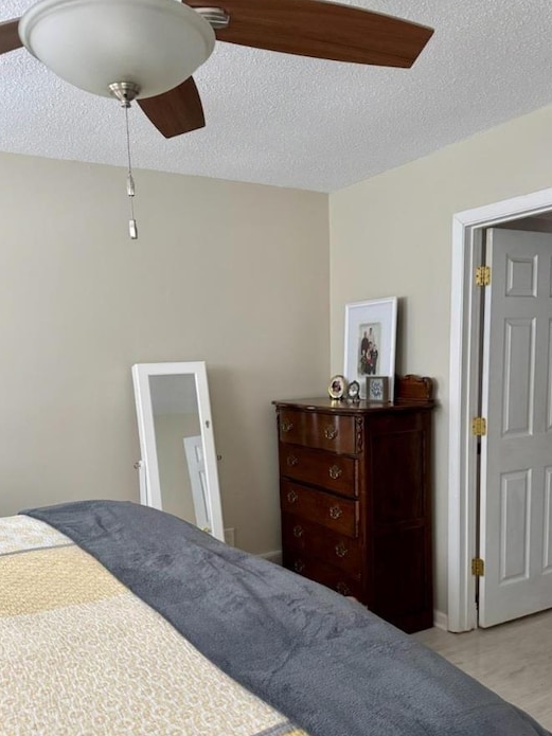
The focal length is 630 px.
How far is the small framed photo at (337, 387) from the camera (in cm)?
360.0
